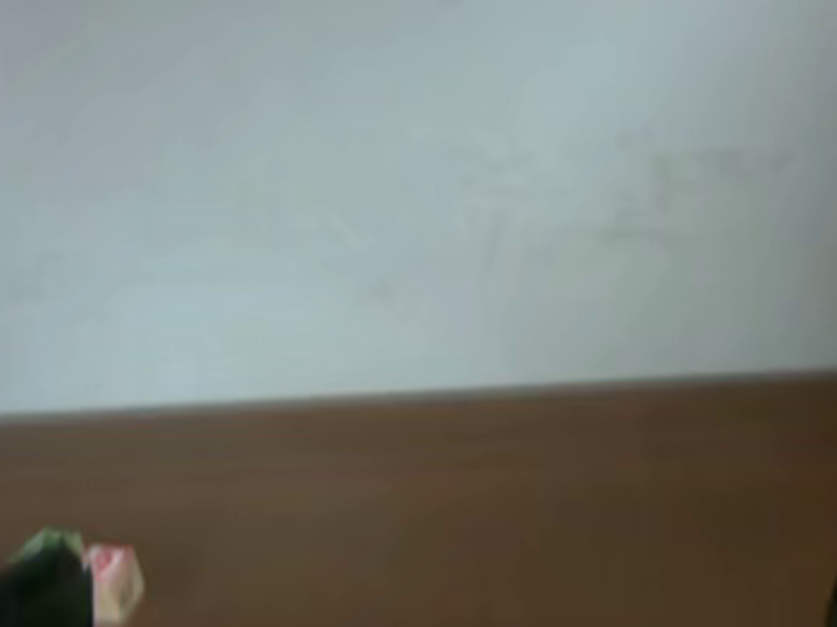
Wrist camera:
Straight-line range from the fingertips to the block at x=110, y=559: 17.4 inches.
